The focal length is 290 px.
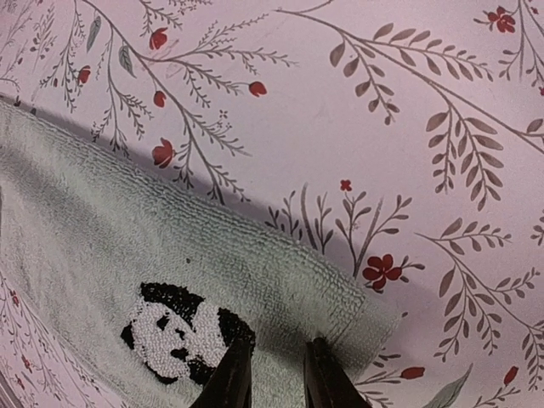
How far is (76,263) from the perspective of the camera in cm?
12.5

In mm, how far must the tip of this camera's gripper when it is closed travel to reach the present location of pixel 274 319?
12

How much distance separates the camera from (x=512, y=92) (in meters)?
0.078

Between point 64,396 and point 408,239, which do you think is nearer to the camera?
point 408,239

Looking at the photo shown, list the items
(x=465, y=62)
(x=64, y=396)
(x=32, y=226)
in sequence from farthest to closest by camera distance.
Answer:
1. (x=64, y=396)
2. (x=32, y=226)
3. (x=465, y=62)

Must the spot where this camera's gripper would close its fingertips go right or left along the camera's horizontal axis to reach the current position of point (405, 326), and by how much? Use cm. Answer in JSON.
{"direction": "right", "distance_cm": 4.8}

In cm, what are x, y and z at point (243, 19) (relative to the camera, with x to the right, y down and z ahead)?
(-1.2, -7.4, 10.2)

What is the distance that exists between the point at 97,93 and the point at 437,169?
6.18 inches

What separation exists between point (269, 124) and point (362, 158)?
3.5 centimetres

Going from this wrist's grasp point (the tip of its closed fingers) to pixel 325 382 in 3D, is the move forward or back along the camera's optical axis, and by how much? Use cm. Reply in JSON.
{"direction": "back", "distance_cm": 2.8}

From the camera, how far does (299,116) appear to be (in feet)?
0.325

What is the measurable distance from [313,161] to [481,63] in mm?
76

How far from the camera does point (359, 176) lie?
0.312ft

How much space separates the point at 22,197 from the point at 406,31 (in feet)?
0.736

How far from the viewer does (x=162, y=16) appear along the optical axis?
11.1 centimetres

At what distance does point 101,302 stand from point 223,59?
12.6cm

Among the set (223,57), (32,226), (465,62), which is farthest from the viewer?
(32,226)

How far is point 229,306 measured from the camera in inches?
4.03

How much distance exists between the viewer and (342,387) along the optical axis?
0.062m

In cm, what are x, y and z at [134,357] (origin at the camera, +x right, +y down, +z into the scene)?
(-6.8, 7.6, 11.6)

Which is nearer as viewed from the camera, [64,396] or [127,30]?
[127,30]

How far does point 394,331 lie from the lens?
9.4cm

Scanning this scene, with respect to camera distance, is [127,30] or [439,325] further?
[127,30]

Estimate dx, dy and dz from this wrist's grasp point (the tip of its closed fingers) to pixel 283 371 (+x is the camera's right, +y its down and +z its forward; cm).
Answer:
(0.3, 1.4, 0.7)

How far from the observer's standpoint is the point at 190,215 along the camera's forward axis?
10.5 cm

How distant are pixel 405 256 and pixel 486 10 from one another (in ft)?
0.345

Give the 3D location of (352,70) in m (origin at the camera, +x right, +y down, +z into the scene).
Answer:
(0.028, -0.047, 0.093)
